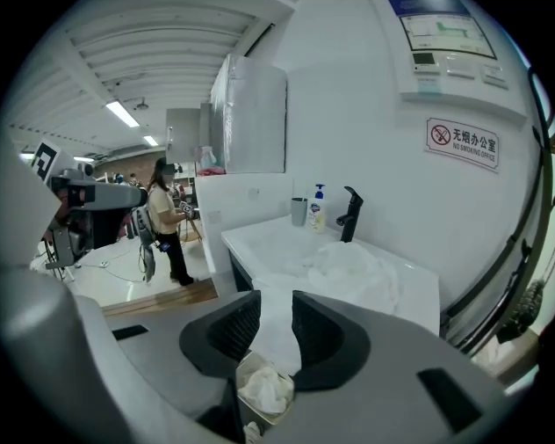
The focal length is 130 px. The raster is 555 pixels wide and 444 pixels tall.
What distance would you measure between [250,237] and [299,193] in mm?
407

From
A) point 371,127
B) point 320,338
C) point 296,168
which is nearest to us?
point 320,338

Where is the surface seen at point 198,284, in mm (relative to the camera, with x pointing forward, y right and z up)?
(1406, -978, -771)

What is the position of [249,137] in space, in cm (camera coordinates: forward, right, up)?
(61.5, -14.4, 44.0)

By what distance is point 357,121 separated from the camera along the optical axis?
0.400 metres

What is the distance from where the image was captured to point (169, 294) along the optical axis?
1187 millimetres

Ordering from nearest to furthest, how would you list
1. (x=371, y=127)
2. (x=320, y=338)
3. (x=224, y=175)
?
(x=320, y=338) < (x=371, y=127) < (x=224, y=175)

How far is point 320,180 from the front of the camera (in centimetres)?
61.8

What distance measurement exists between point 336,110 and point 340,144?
0.532ft

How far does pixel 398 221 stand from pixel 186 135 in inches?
51.89

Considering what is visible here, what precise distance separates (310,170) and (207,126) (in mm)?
832

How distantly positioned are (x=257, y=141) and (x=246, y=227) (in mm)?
459

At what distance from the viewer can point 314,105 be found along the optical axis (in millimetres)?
525

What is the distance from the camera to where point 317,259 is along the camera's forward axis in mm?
391

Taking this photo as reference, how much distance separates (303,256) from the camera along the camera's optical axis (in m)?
0.412

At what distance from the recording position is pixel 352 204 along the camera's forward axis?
41.0 centimetres

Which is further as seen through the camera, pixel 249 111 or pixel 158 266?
pixel 158 266

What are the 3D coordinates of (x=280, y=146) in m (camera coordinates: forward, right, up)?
(0.731, 0.018, 0.453)

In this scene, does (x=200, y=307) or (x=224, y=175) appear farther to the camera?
(x=224, y=175)

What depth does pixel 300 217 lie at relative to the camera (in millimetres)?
596

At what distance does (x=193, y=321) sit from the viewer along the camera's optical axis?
5.1cm

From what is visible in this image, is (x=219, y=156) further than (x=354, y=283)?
Yes

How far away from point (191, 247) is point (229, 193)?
7.296 feet
